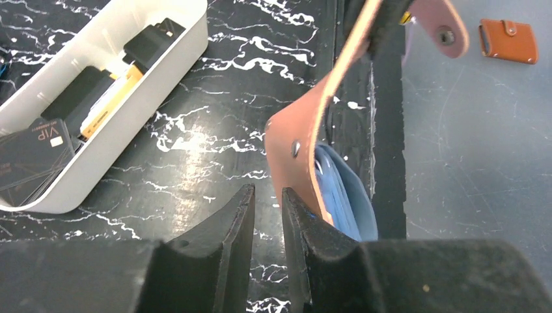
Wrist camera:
Question: Align with the long white tray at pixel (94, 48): left or right?
Answer: left

Question: How far does the TCP still need to travel forward to reach the level of the long white tray?
Answer: ~25.1 cm

